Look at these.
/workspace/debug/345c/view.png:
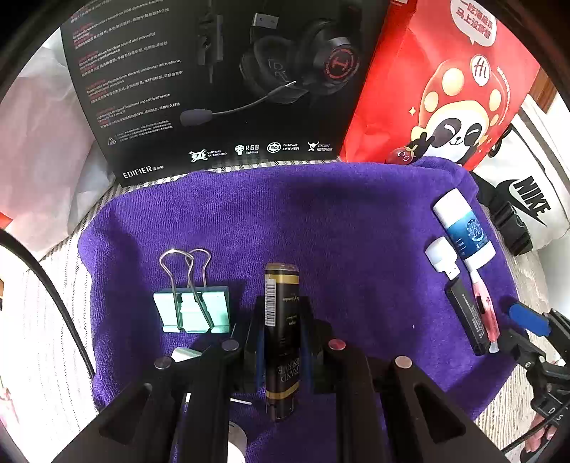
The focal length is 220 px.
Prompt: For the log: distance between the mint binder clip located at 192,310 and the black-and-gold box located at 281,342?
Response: 0.050 m

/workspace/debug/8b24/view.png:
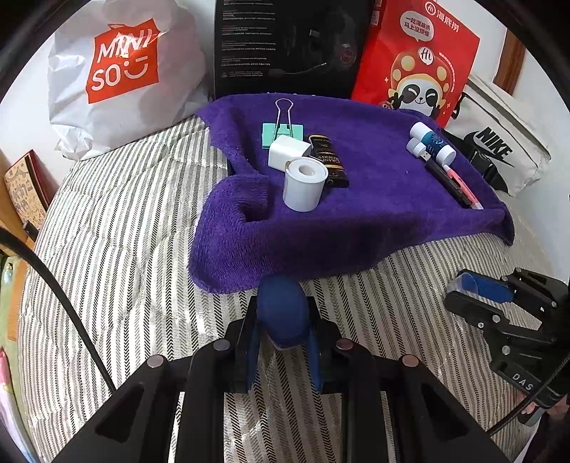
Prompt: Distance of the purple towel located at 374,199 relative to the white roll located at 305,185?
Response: 0.078 m

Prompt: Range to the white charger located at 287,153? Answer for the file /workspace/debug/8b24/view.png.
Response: 0.164 m

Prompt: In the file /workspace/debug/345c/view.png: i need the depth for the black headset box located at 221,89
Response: 0.111 m

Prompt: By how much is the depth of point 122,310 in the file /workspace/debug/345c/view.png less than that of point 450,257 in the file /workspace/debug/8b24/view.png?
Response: 0.064 m

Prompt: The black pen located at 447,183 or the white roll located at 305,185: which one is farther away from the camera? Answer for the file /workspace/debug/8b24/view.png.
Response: The black pen

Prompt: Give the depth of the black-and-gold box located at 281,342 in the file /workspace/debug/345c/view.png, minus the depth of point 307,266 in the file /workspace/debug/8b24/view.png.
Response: -0.039 m

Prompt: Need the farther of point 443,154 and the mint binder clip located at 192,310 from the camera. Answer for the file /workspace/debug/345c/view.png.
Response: Point 443,154

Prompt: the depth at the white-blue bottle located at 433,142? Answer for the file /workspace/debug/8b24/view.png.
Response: 0.231 m

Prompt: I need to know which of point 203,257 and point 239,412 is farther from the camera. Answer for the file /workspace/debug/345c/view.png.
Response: Point 203,257

